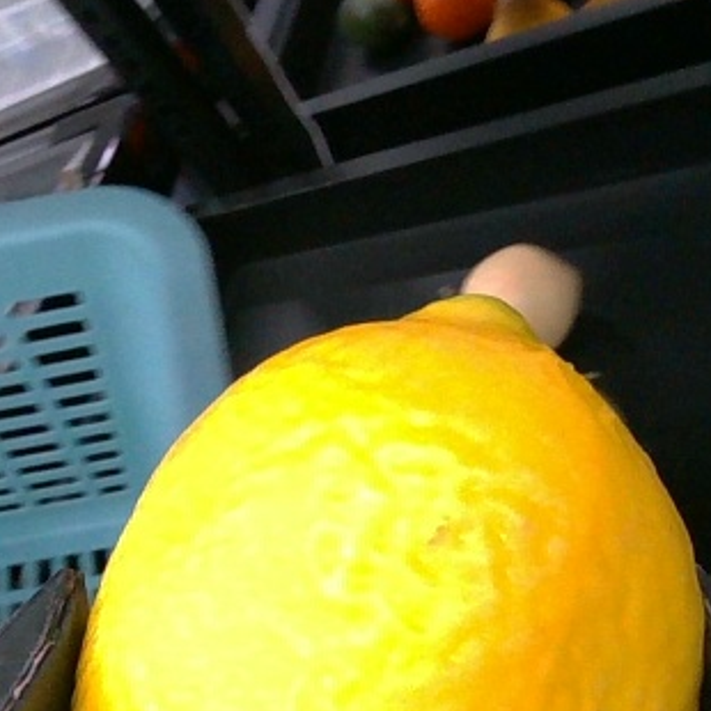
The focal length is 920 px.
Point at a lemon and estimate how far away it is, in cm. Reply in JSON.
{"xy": [395, 638], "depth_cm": 6.8}
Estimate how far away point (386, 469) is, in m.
0.073
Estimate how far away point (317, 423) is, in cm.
7.7
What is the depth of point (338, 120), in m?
0.883
